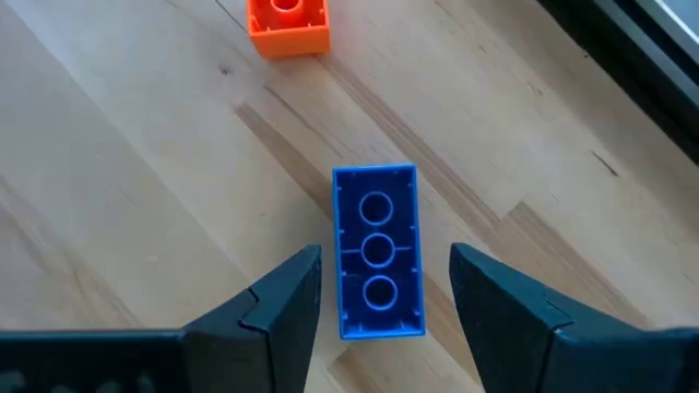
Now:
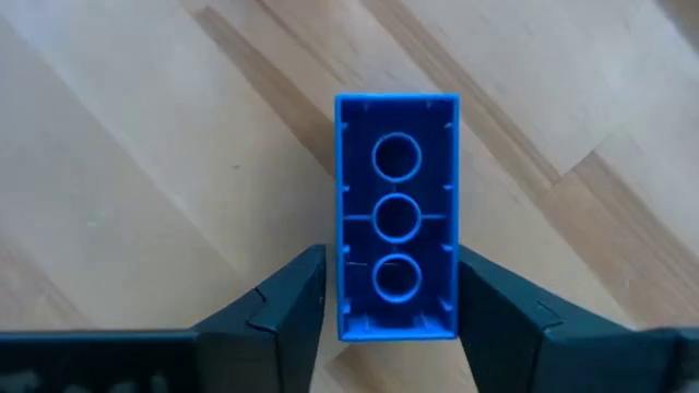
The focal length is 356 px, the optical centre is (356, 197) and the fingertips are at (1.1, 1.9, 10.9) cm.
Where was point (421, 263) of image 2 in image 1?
[396, 282]
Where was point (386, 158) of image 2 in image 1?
[368, 209]
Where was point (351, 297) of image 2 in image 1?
[348, 308]
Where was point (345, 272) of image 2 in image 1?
[343, 290]
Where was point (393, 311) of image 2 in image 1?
[379, 317]
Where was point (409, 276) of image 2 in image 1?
[388, 291]
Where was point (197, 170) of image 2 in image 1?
[233, 218]
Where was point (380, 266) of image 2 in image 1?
[368, 285]
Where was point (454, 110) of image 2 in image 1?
[413, 175]
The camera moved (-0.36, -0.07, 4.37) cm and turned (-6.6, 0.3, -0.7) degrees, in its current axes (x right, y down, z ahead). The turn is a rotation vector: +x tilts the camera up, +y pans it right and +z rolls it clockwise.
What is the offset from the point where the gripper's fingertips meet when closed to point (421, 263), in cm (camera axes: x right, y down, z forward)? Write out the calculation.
Match in image 1: (396, 282)
Lens distortion: small
Without the rotation = (396, 282) rotated by (6.6, -0.3, 0.7) degrees = (393, 240)
Parallax in x = 393 − 421 = -28 px
Pixels from centre = 393 − 356 = 37 px
Depth = (focal length × move right − pixels from centre × move ahead) ÷ parallax = (356 × (-0.36) − 37 × 4.37) ÷ (-28) = (-128.16 − 161.69) ÷ (-28) = -289.85 ÷ (-28) = 10.4 cm
Right of the camera = (x − centre x) × depth ÷ focal length = (421 − 356) × 10.4 ÷ 356 = 1.9 cm
Down from the camera = (y − centre y) × depth ÷ focal length = (263 − 197) × 10.4 ÷ 356 = 1.9 cm
Offset = (right, down, depth) − fingertips = (1.9, 1.9, 10.4) − (1.1, 1.9, 10.9) = (0.8, 0.0, -0.5) cm
If I closed now, would that point be between the fingertips? yes
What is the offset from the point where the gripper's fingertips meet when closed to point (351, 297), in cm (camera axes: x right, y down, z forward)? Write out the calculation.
Match in image 1: (348, 308)
Lens distortion: small
Without the rotation = (348, 308) rotated by (6.6, -0.3, 0.7) degrees = (345, 264)
Parallax in y = 264 − 297 = -33 px
Pixels from centre = 264 − 197 = 67 px
Depth = (focal length × move down − pixels from centre × move ahead) ÷ parallax = (356 × (-0.07) − 67 × 4.37) ÷ (-33) = (-24.92 − 292.79) ÷ (-33) = -317.71 ÷ (-33) = 9.6 cm
Right of the camera = (x − centre x) × depth ÷ focal length = (351 − 356) × 9.6 ÷ 356 = -0.1 cm
Down from the camera = (y − centre y) × depth ÷ focal length = (297 − 197) × 9.6 ÷ 356 = 2.7 cm
Offset = (right, down, depth) − fingertips = (-0.1, 2.7, 9.6) − (1.1, 1.9, 10.9) = (-1.2, 0.8, -1.3) cm
If I closed now, would that point be between the fingertips? yes
